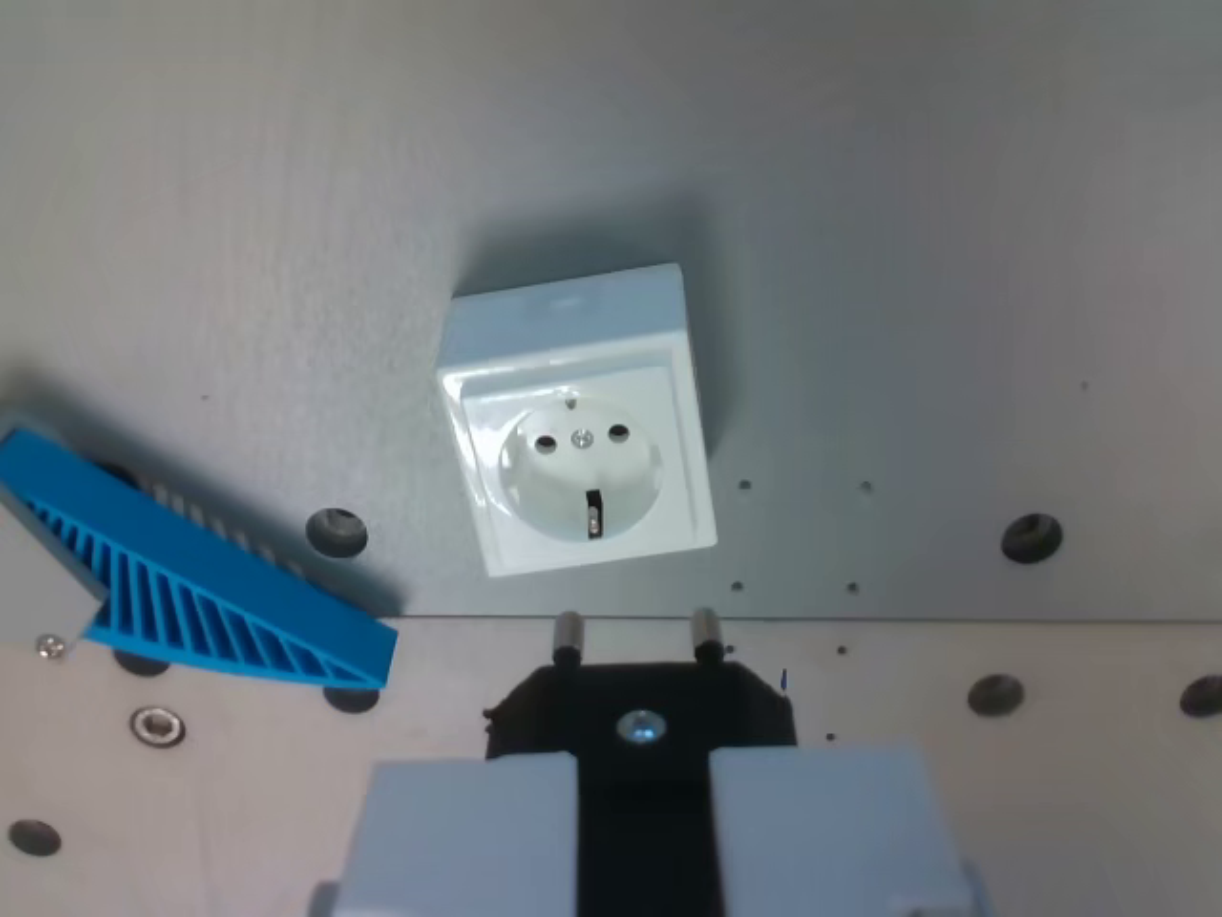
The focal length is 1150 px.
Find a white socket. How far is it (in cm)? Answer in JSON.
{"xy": [566, 381], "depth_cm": 27.1}
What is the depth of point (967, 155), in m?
0.30
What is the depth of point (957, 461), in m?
0.34
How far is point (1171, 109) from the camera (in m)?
0.29
